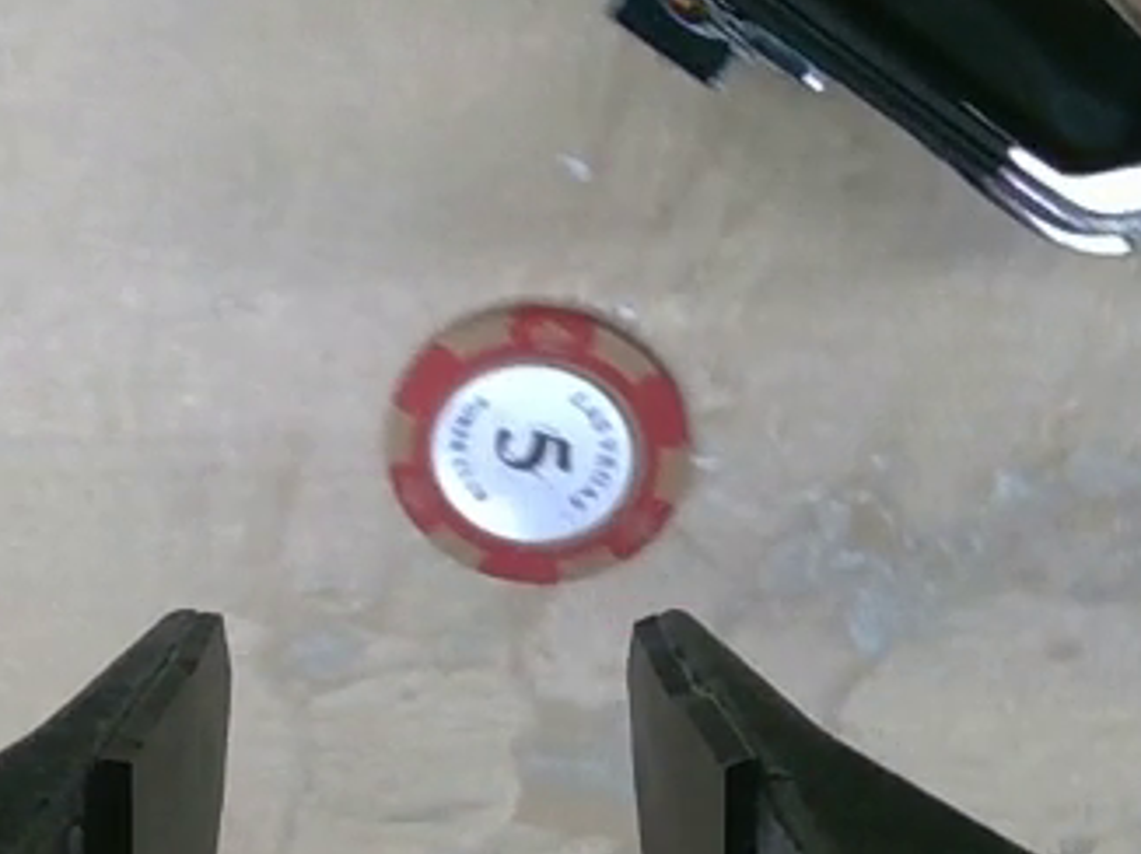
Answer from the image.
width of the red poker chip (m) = 0.039
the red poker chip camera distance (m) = 0.198
